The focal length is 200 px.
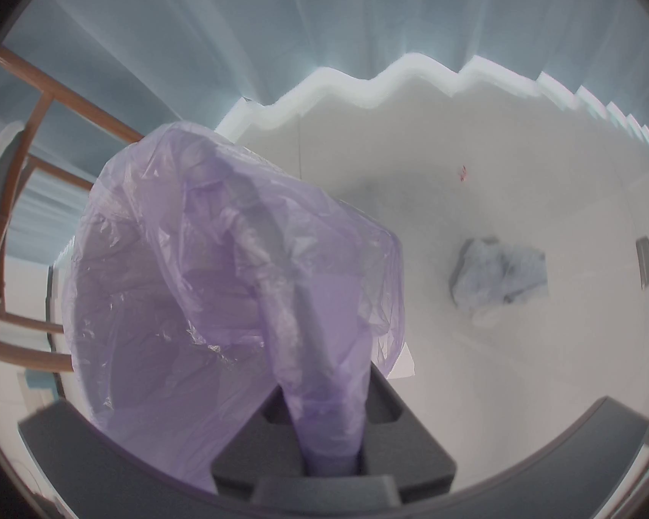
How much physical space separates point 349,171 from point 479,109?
1.026ft

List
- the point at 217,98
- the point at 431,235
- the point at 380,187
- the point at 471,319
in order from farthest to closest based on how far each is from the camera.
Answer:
the point at 217,98 > the point at 380,187 > the point at 431,235 > the point at 471,319

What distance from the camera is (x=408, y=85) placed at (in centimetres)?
30.9

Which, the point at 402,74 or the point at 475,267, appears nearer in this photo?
the point at 475,267

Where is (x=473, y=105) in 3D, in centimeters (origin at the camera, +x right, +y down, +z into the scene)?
(30.3, -31.2, 26.4)

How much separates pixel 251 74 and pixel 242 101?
15.4 centimetres

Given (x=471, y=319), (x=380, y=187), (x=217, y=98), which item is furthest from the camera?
(x=217, y=98)

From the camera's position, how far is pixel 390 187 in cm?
28.5

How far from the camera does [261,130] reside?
38.2 centimetres

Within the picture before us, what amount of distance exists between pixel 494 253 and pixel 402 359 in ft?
0.60

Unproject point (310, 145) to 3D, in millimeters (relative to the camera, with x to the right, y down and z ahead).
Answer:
(-29, -216, 338)

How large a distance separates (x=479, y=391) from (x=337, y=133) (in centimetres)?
48.8

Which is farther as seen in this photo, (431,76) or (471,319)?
(431,76)

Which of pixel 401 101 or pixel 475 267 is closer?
pixel 475 267

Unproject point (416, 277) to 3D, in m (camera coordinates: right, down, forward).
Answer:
(0.127, 0.026, 0.254)

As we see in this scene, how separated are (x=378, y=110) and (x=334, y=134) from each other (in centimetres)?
10.6

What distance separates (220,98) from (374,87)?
354mm

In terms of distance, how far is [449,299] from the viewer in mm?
237

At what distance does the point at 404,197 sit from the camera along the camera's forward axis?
0.28 m

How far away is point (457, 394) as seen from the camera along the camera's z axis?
8.18 inches

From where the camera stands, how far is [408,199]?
274mm

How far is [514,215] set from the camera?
0.22 meters

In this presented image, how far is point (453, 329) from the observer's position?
0.747 feet
